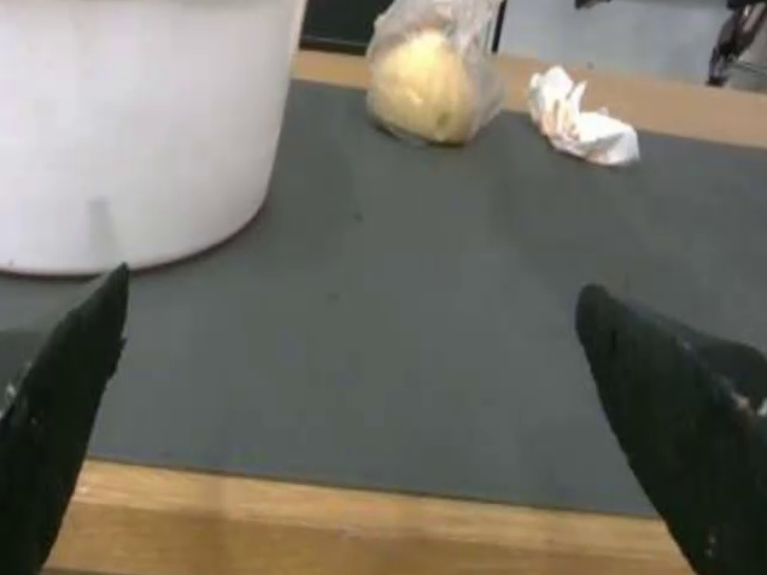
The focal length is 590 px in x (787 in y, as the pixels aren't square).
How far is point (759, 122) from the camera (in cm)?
62.9
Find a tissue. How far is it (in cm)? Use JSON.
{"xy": [593, 136], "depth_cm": 42.8}
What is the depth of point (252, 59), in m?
0.24
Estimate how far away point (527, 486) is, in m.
0.18
